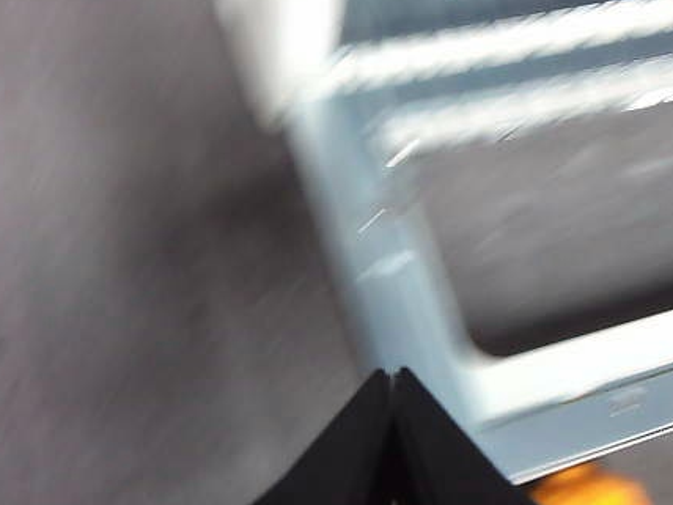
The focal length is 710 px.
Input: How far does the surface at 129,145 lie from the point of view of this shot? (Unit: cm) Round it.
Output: 31
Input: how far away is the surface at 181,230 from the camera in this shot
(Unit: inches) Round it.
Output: 12
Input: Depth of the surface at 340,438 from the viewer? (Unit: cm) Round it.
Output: 10
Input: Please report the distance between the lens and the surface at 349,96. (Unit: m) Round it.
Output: 0.29
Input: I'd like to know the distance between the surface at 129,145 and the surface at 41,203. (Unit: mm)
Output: 42
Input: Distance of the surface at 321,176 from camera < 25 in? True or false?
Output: true
